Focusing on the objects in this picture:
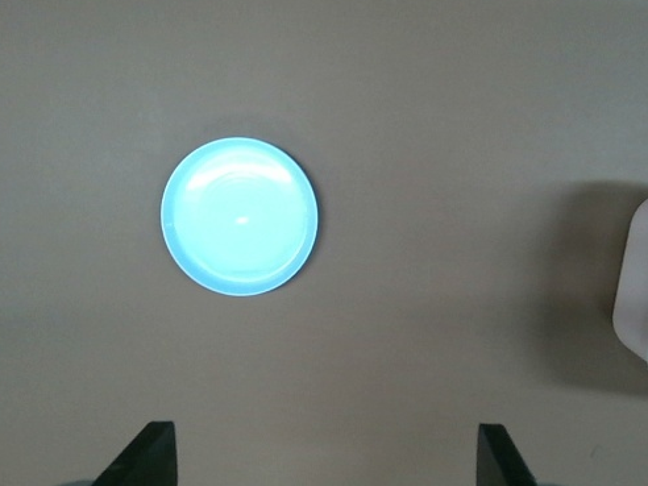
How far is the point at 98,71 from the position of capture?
0.625 meters

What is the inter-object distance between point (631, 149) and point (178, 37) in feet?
1.801

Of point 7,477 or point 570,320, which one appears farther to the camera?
point 7,477

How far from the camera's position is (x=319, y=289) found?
62.8 centimetres

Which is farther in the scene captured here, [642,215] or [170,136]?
[170,136]

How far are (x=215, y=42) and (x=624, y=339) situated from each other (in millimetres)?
590

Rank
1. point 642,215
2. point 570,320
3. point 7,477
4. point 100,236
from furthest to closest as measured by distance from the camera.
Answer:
point 7,477 → point 100,236 → point 570,320 → point 642,215

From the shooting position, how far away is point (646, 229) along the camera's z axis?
20.67 inches

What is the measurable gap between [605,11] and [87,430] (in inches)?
32.11

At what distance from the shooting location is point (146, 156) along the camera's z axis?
630 mm

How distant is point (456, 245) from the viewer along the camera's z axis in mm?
609

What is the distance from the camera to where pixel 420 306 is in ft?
2.033

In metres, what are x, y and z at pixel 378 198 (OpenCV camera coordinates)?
(0.066, -0.053, 0.612)

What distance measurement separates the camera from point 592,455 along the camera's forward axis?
0.619 metres

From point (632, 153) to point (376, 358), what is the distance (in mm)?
394

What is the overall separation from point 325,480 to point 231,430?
13.9cm

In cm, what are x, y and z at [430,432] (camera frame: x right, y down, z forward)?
(13.5, 24.2, 63.4)

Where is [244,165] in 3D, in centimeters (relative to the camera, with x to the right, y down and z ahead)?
(-9.3, -9.1, 61.3)

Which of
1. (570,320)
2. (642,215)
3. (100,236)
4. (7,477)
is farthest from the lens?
(7,477)

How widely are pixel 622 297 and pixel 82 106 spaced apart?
2.213 ft

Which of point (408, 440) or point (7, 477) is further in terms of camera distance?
point (7, 477)

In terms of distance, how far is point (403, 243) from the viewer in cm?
61.4

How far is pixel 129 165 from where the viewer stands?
0.633m
